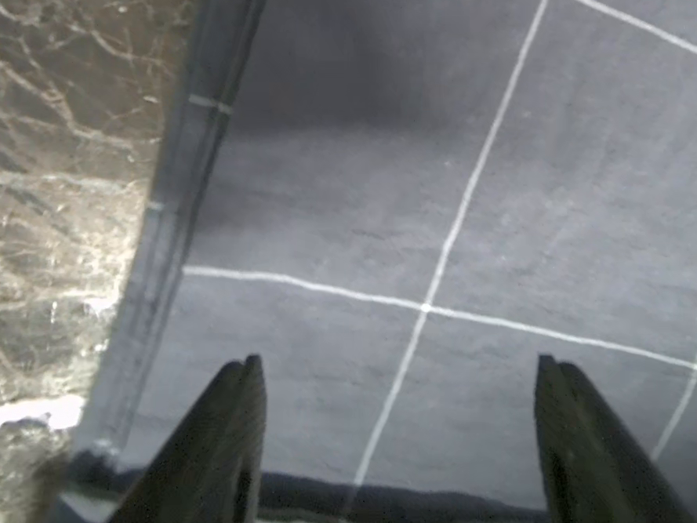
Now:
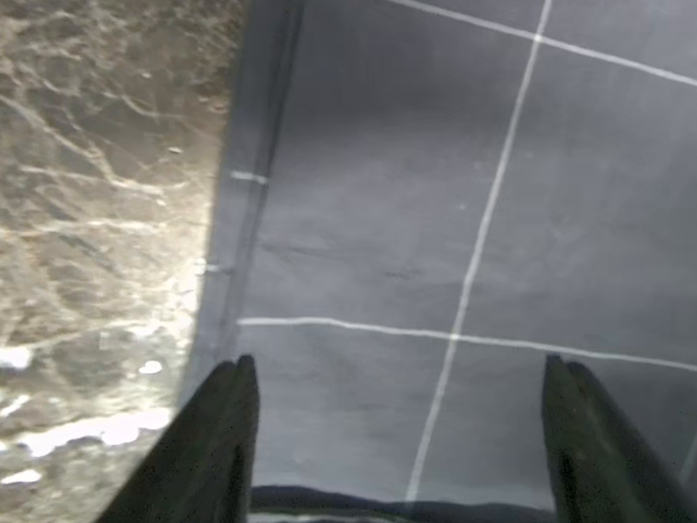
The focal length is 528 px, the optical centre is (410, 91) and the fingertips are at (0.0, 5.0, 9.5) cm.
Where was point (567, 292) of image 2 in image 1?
[551, 269]
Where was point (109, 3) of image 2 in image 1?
out of view
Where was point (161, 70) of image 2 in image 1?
[140, 4]
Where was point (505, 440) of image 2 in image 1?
[469, 424]
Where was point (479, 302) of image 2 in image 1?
[456, 272]
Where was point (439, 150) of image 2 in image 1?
[430, 97]
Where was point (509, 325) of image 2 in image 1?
[486, 300]
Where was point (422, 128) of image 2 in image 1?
[414, 71]
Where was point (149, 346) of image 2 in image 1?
[106, 320]
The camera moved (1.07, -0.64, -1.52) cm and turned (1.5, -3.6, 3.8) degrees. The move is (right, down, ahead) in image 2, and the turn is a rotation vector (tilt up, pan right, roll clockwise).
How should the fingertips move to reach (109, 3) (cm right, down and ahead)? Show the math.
In image 1: out of view, so can't triangulate
Depth ~ 13.1 cm
Right of the camera ~ -7.5 cm
Down from the camera ~ -2.0 cm
Offset = (right, down, depth) - fingertips = (-7.5, -2.0, 13.1) - (0.0, 5.0, 9.5) = (-7.5, -7.0, 3.6) cm
Between the fingers? no
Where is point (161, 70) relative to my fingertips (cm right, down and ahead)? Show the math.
In image 1: (140, 4)
Lens distortion: small, but non-square pixels can throw off triangulation
Depth ~ 13.6 cm
Right of the camera = (x - centre x) * depth / focal length = (161 - 410) * 13.6 / 528 = -6.4 cm
Down from the camera = (y - centre y) * depth / focal length = (70 - 91) * 13.6 / 528 = -0.5 cm
Offset = (right, down, depth) - fingertips = (-6.4, -0.5, 13.6) - (0.0, 5.0, 9.5) = (-6.4, -5.5, 4.1) cm
Between the fingers? no
